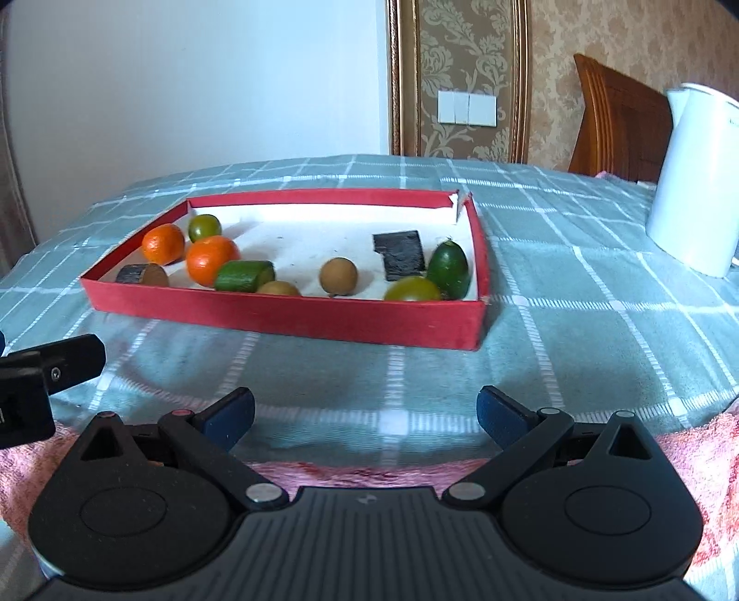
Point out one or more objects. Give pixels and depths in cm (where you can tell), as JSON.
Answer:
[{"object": "pink towel", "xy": [693, 444]}, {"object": "dark green oval fruit", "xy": [447, 270], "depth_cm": 21.8}, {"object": "red tray", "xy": [285, 320], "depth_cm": 19.9}, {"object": "green cylinder", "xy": [243, 275], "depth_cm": 21.5}]

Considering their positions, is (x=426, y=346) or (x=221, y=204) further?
(x=221, y=204)

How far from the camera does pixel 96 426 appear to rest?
0.067 metres

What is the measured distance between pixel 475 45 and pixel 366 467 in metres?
0.984

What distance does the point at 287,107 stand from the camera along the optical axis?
802 mm

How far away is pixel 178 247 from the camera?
28.9cm

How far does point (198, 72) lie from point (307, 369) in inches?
36.89

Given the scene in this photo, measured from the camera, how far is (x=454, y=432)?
0.151m

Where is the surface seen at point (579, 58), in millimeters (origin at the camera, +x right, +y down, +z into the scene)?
(693, -808, 736)

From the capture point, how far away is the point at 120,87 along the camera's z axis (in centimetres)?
64.4

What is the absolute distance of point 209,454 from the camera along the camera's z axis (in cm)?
6.6

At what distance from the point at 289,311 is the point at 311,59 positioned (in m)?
0.858

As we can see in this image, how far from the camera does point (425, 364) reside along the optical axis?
18.9 centimetres

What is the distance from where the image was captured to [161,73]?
2.170ft

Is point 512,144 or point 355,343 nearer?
point 355,343

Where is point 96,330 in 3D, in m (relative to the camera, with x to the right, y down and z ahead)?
(-0.222, 0.019, 0.220)

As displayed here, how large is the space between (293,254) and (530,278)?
0.665 feet

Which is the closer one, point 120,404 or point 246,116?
point 120,404
